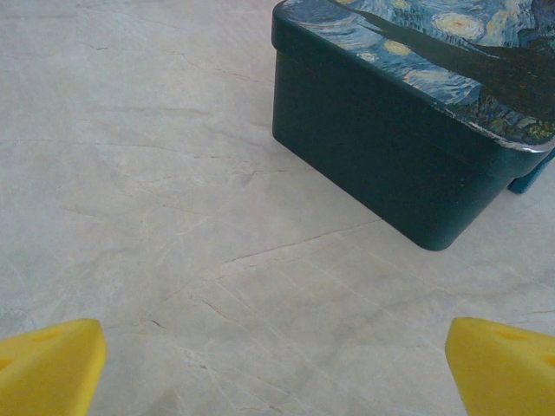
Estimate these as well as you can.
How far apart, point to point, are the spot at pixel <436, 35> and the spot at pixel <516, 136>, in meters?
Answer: 0.064 m
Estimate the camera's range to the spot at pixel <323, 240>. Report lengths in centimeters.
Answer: 17.3 cm
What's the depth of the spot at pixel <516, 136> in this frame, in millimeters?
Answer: 112 mm
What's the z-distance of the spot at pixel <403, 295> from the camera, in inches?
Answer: 6.2 in
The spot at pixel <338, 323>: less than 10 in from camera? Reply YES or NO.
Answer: YES
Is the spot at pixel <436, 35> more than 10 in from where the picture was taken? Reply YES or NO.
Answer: NO
